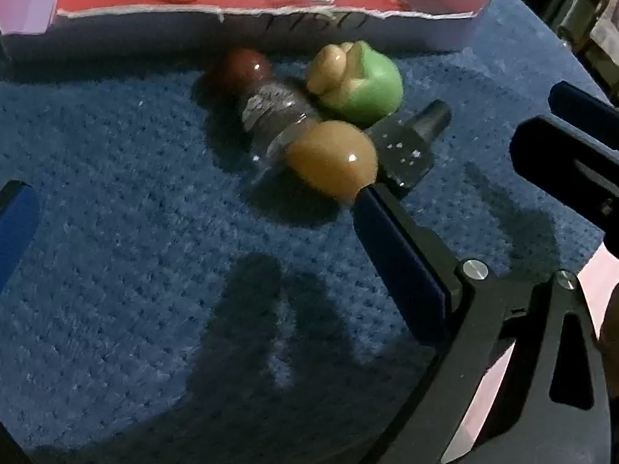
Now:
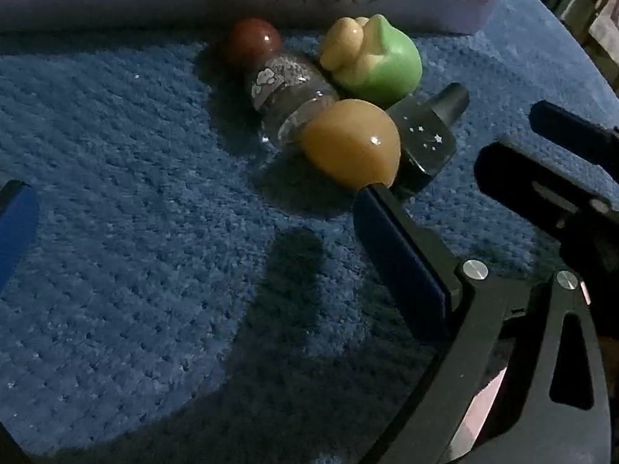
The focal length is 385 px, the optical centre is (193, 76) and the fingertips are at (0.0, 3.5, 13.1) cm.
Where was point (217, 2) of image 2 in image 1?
[212, 33]
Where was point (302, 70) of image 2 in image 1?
[288, 95]
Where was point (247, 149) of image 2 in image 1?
[239, 166]
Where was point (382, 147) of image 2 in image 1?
[359, 165]
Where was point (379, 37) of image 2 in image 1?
[360, 63]
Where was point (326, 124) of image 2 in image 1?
[309, 144]
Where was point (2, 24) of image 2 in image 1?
[16, 55]
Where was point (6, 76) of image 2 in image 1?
[21, 104]
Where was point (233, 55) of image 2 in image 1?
[226, 82]
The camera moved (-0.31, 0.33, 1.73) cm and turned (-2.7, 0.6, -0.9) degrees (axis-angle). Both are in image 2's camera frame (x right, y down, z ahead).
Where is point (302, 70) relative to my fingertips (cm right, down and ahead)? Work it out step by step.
In image 1: (288, 95)
Lens distortion: small
With the camera's turn undone = (288, 95) rotated by (2.7, -0.6, 0.9) degrees = (283, 78)
Disparity in x = 283 - 302 = -19 px
Pixels from centre = 283 - 193 = 90 px
Depth = (focal length * move right - pixels from centre * move ahead) / disparity = (385 * (-0.31) - 90 * 1.73) / (-19) = (-119.35 - 155.7) / (-19) = -275.05 / (-19) = 14.5 cm
Right of the camera = (x - centre x) * depth / focal length = (302 - 193) * 14.5 / 385 = 4.1 cm
Down from the camera = (y - centre y) * depth / focal length = (70 - 76) * 14.5 / 385 = -0.2 cm
Offset = (right, down, depth) - fingertips = (4.1, -0.2, 14.5) - (0.0, 3.5, 13.1) = (4.1, -3.7, 1.4) cm
Between the fingers? no
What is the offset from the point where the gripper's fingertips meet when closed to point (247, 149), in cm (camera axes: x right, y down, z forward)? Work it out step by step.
In image 1: (239, 166)
Lens distortion: small
With the camera's turn undone = (239, 166) rotated by (2.7, -0.6, 0.9) degrees = (233, 148)
Disparity in x = 233 - 247 = -14 px
Pixels from centre = 233 - 193 = 40 px
Depth = (focal length * move right - pixels from centre * move ahead) / disparity = (385 * (-0.31) - 40 * 1.73) / (-14) = (-119.35 - 69.2) / (-14) = -188.55 / (-14) = 13.5 cm
Right of the camera = (x - centre x) * depth / focal length = (247 - 193) * 13.5 / 385 = 1.9 cm
Down from the camera = (y - centre y) * depth / focal length = (149 - 76) * 13.5 / 385 = 2.6 cm
Offset = (right, down, depth) - fingertips = (1.9, 2.6, 13.5) - (0.0, 3.5, 13.1) = (1.9, -0.9, 0.4) cm
Between the fingers? maybe
